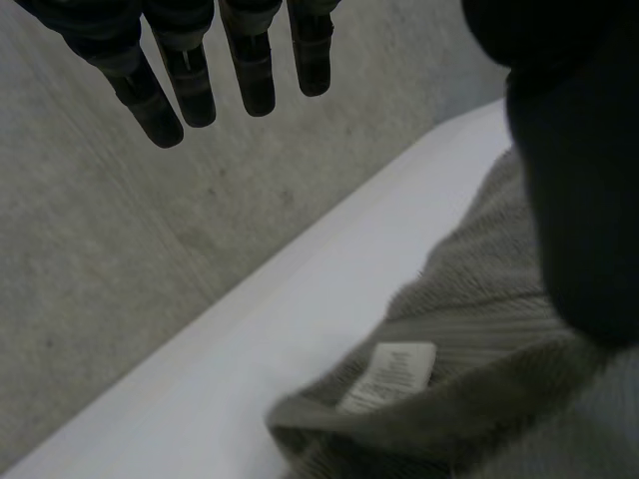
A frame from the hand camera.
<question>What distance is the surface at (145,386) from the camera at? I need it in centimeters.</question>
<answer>roughly 47.1 cm</answer>
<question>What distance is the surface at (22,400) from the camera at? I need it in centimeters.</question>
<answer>roughly 50.3 cm</answer>
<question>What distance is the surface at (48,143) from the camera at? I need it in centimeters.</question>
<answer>roughly 53.3 cm</answer>
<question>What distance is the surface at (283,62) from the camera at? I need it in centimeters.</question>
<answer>roughly 72.8 cm</answer>
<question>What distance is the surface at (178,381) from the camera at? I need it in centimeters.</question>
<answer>roughly 42.3 cm</answer>
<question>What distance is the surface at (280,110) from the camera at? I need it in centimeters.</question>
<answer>roughly 71.9 cm</answer>
